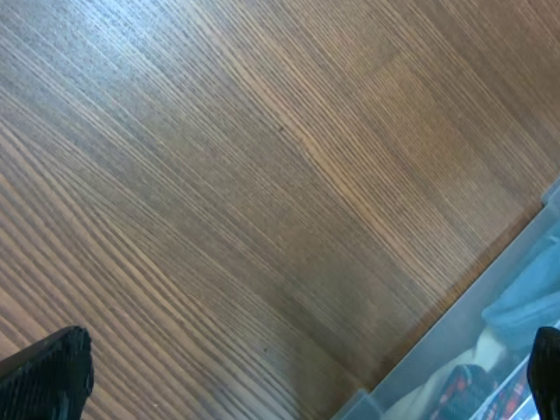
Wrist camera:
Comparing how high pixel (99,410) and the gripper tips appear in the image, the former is lower.
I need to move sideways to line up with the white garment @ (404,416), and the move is 2.5 inches right.
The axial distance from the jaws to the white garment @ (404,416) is 5.7 inches.
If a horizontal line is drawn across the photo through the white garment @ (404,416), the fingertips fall above it.
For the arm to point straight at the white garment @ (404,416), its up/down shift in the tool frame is 8.3 inches down.
